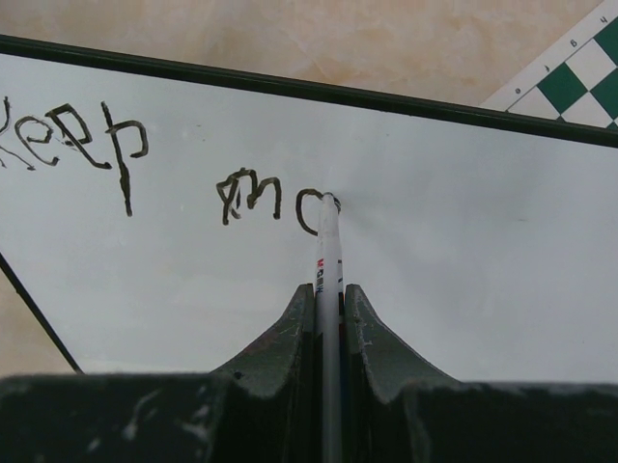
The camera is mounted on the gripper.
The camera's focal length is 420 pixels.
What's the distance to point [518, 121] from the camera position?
14.5 cm
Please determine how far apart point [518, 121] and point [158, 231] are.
17.0 cm
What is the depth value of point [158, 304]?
26.1 cm
